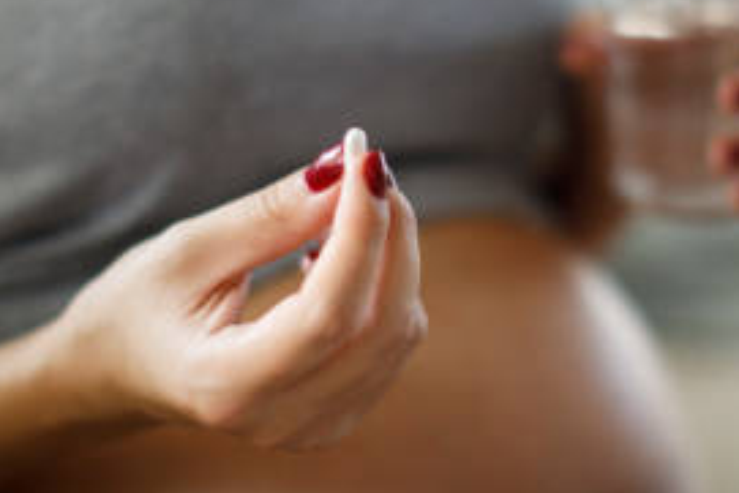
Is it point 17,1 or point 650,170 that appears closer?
point 17,1

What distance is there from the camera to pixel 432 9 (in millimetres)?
774

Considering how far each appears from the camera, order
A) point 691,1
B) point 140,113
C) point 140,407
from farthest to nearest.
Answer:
point 691,1 → point 140,113 → point 140,407

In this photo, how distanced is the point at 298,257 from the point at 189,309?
188 mm

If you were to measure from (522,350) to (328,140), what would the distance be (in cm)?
15

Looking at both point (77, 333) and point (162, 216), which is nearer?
point (77, 333)

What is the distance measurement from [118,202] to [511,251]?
0.22 metres

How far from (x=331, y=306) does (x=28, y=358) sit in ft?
0.62

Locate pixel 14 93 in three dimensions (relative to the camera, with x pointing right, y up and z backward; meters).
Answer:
(-0.17, 0.07, -0.68)

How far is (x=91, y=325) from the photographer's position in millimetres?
570

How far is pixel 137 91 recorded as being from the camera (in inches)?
26.6

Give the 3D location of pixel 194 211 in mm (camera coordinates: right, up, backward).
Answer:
(-88, 18, -712)

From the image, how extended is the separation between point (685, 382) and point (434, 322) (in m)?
0.77

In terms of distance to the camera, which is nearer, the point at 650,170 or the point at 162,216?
the point at 162,216

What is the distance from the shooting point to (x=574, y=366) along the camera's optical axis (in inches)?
29.7

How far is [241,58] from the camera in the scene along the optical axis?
698 mm

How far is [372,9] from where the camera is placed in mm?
749

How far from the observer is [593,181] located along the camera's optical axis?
38.7 inches

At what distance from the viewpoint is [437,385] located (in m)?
0.70

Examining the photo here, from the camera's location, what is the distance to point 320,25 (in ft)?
2.38

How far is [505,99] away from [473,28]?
55 mm

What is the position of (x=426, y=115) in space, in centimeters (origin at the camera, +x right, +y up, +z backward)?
(3, 7, -78)

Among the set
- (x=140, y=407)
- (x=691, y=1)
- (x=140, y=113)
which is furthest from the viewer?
(x=691, y=1)
